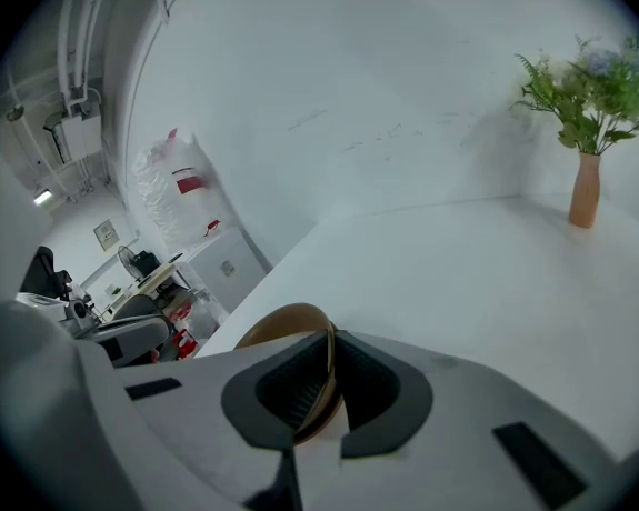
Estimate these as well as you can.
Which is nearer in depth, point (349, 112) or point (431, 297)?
Point (431, 297).
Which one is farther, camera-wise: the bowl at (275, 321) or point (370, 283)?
Point (370, 283).
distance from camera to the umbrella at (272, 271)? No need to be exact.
I don't see the umbrella anywhere in the frame.
